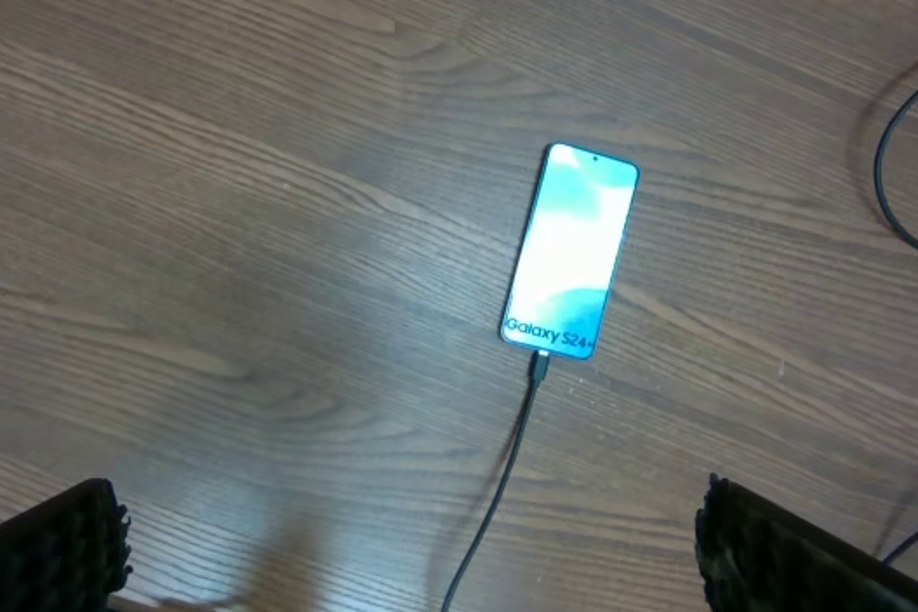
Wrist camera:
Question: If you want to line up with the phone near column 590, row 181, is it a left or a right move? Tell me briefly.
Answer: From what I can see, right.

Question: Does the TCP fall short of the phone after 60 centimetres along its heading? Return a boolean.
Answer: False

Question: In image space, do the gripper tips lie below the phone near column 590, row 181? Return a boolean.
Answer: True.

